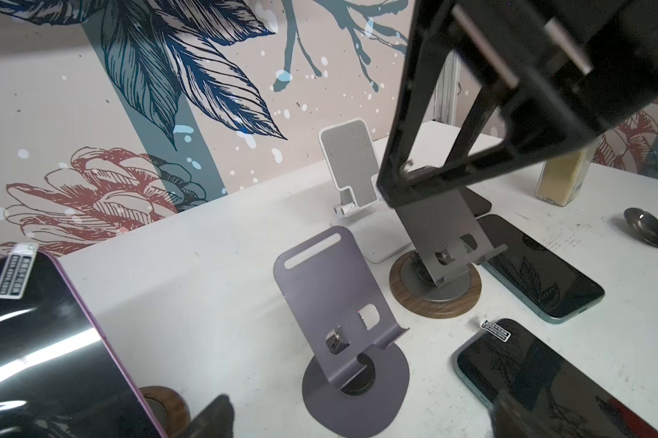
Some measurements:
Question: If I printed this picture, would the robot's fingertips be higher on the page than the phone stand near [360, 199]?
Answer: no

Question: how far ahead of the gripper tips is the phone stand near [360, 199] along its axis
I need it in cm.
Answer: 26.7 cm

